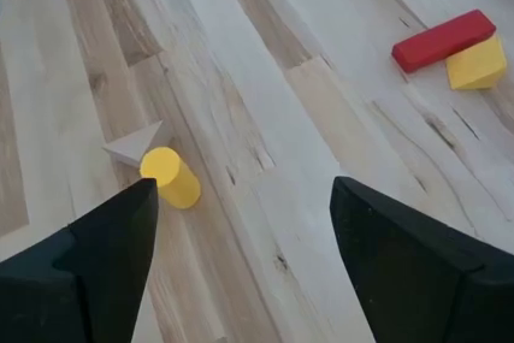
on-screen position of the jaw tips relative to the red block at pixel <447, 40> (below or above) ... below
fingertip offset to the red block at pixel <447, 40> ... 18.6 cm right, then 1.1 cm up, then 23.1 cm forward
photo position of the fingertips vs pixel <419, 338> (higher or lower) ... higher
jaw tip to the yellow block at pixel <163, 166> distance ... 17.3 cm
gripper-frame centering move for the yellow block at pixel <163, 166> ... 4.3 cm left, then 6.7 cm down
